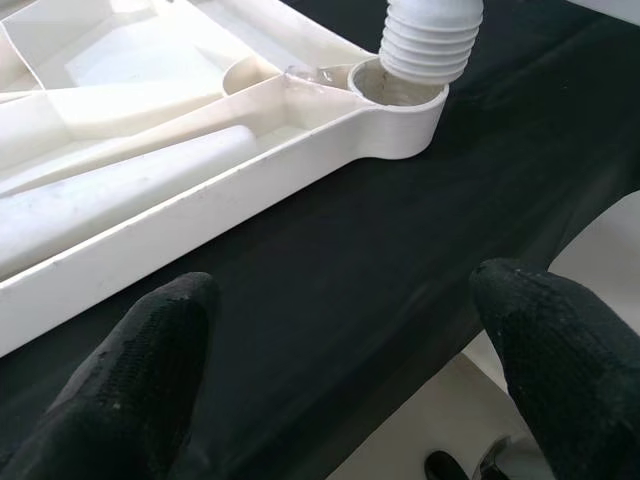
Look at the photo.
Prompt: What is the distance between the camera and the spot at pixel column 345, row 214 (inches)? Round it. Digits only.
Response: 9

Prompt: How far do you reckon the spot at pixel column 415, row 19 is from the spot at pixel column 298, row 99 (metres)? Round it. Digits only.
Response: 0.08

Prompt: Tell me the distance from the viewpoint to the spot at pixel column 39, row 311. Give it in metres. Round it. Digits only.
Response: 0.17

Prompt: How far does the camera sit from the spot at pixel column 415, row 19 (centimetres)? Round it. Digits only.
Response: 20

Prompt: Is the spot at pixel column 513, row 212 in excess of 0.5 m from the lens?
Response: no

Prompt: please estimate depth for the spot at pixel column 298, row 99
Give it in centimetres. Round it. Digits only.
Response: 25

